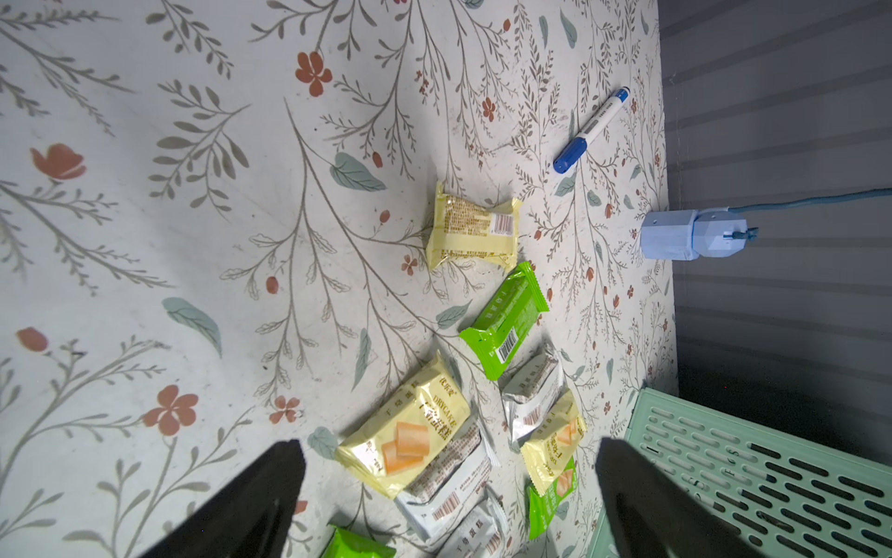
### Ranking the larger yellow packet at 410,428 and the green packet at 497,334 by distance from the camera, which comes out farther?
green packet

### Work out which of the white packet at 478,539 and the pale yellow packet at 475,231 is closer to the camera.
pale yellow packet

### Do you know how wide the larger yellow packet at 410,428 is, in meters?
0.046

